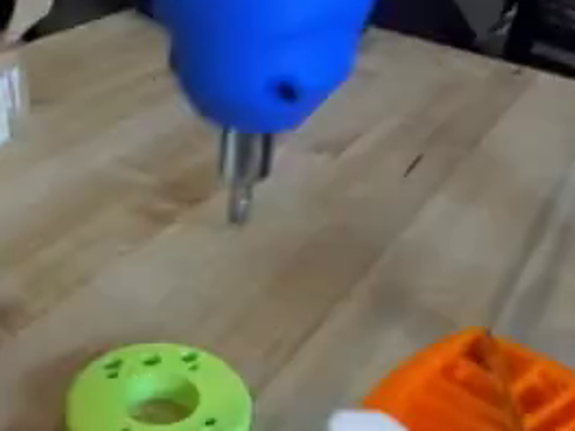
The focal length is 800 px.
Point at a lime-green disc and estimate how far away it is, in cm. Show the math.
Pixel: (158, 403)
Edge pixels: (64, 417), (250, 417)
Size in pixels = 250 - 64 = 186 px
Actual size: about 8.6 cm
Distance from the camera = focal length * actual size / size in pixels = 800 * 8.6 / 186 = 37.0 cm
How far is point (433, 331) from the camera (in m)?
0.486
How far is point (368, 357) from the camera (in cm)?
45.9
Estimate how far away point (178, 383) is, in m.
0.398
